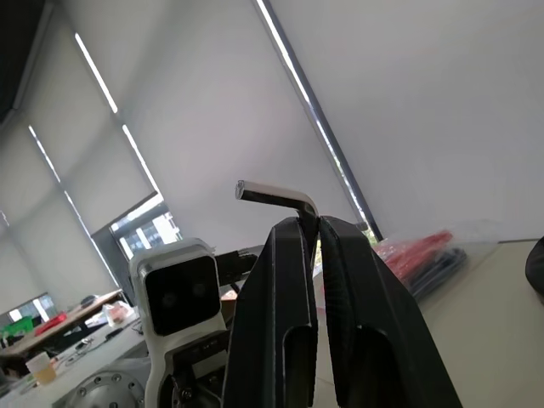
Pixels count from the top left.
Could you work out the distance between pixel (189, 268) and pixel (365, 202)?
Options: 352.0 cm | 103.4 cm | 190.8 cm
103.4 cm
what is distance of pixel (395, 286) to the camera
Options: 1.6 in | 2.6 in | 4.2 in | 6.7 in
2.6 in
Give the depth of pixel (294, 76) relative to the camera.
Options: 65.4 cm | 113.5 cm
113.5 cm
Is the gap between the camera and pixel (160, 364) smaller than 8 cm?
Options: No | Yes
No
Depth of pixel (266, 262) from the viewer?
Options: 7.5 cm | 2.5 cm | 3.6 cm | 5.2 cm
7.5 cm
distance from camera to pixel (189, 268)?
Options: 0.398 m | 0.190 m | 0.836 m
0.190 m
